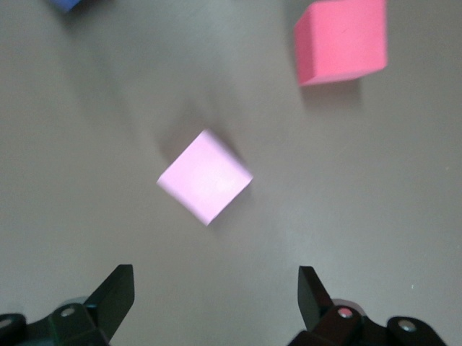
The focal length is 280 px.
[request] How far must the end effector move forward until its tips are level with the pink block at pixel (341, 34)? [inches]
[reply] ~3.3 in
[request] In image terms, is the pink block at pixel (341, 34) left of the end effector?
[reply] no
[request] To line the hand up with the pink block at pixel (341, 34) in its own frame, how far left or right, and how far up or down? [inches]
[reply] right: 3.9 in and up: 6.9 in
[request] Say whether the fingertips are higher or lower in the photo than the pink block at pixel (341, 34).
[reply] lower
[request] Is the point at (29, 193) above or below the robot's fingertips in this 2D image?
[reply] above
